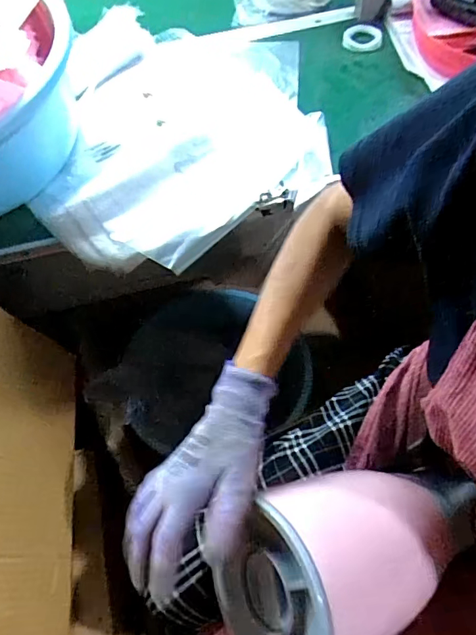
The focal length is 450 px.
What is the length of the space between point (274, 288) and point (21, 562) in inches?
14.07

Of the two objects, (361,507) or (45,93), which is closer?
(361,507)

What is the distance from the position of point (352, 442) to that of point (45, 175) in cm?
47.6

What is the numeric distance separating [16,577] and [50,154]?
1.478 feet

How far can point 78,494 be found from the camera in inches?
28.42

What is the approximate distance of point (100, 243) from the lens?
524 millimetres

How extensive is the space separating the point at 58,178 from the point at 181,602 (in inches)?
19.28

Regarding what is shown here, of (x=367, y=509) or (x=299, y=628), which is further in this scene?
(x=367, y=509)

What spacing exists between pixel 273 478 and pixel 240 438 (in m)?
0.139

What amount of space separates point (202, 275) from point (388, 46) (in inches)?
17.70

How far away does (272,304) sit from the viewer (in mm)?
413

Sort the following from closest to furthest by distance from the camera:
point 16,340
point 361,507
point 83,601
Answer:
point 361,507
point 16,340
point 83,601

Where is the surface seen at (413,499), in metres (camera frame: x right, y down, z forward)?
(0.152, 0.157, 0.392)

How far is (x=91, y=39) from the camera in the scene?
68.8 centimetres

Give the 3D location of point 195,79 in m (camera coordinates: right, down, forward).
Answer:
(-0.065, -0.367, 0.700)

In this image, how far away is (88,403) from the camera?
0.693 metres

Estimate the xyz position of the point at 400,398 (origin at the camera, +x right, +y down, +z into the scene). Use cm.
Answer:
(18.8, 9.4, 52.8)

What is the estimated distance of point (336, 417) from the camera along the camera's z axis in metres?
0.535

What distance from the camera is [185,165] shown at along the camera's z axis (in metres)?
0.573

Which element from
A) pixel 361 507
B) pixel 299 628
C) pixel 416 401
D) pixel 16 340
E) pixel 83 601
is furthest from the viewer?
pixel 83 601

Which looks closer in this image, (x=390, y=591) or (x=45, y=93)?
(x=390, y=591)

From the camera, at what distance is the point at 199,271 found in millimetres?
667

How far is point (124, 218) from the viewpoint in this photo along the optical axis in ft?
1.770
